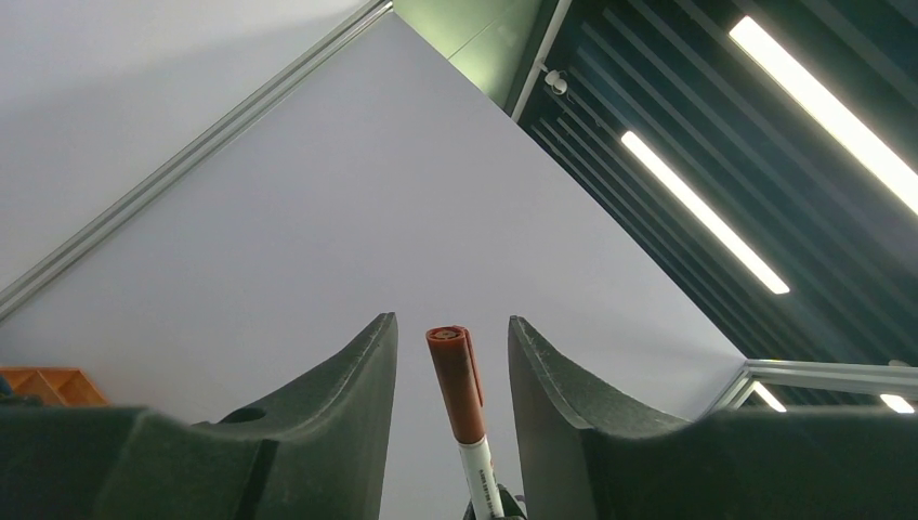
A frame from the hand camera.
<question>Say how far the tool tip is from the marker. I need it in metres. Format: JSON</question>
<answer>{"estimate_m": 0.01}</answer>
